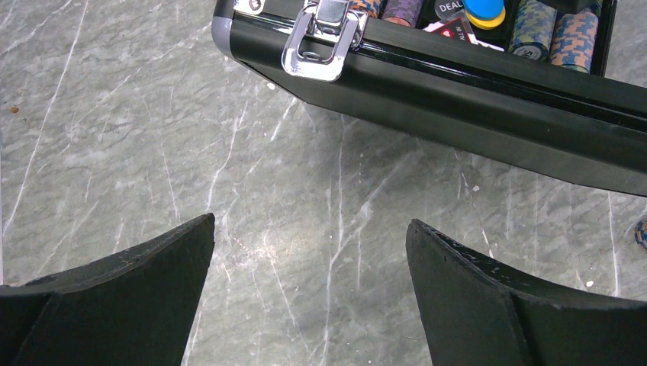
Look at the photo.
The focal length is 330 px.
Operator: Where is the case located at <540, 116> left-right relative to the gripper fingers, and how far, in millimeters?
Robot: 100 millimeters right or so.
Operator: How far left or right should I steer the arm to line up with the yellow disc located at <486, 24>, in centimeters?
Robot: I'd say 19.4 centimeters right.
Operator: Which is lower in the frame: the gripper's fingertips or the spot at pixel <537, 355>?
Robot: In the frame, the spot at pixel <537, 355> appears lower than the gripper's fingertips.
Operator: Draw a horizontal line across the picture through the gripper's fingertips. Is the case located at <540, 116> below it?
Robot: No.
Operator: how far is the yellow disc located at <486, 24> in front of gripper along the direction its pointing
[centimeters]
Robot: 30.6 centimeters forward.
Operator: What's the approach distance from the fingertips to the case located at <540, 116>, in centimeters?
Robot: I'd say 3.2 centimeters.
